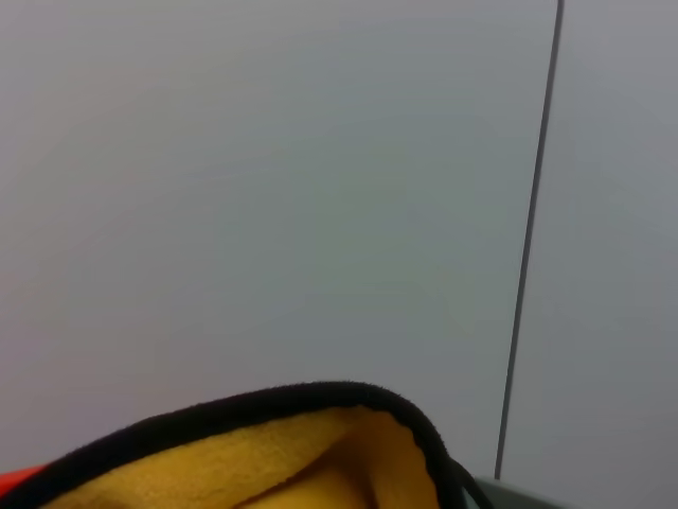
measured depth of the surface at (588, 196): 43.7 cm
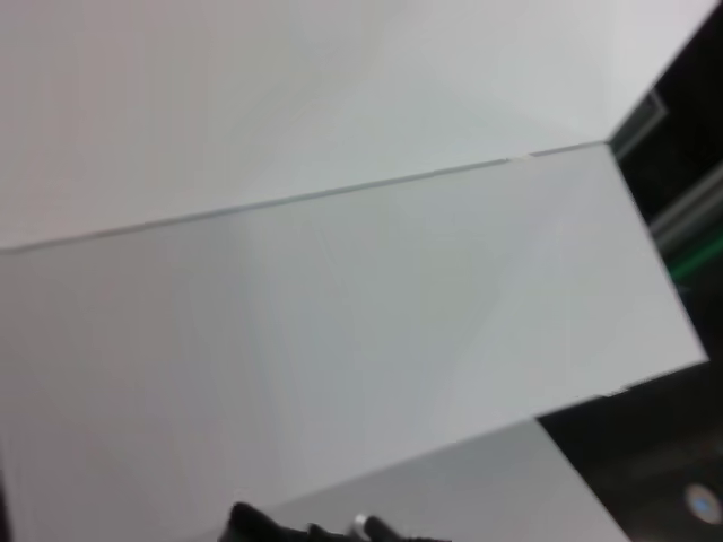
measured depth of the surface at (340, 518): 138.5 cm
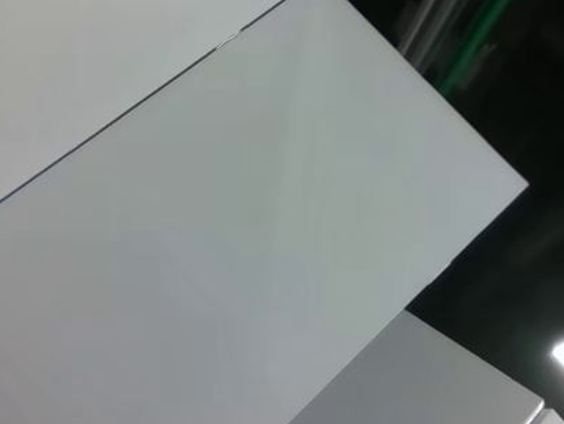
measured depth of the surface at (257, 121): 100.8 cm
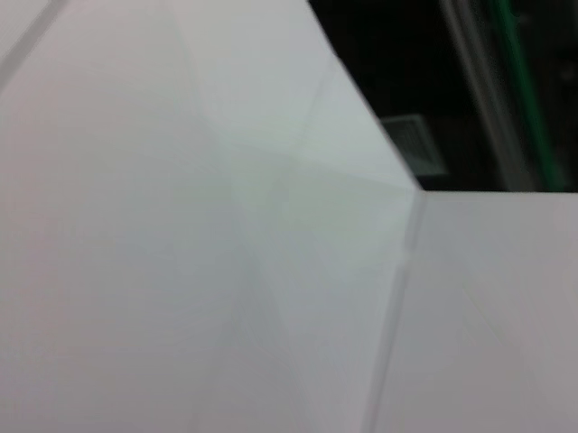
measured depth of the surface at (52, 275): 52.4 cm
